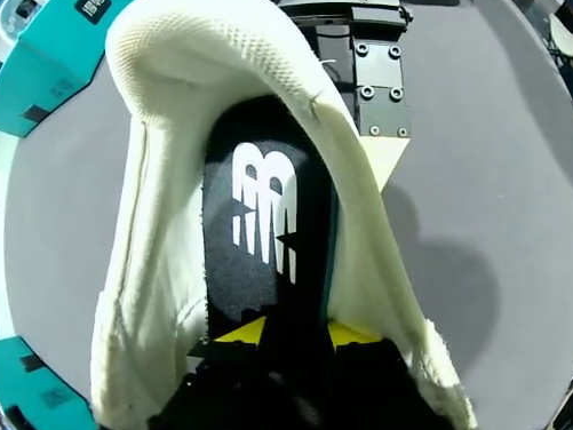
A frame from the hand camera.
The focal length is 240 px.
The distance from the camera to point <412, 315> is 2.6 inches.
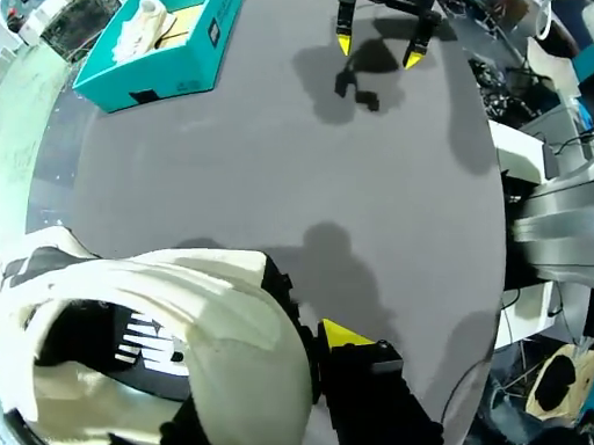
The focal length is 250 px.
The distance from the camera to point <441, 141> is 15.9 inches.
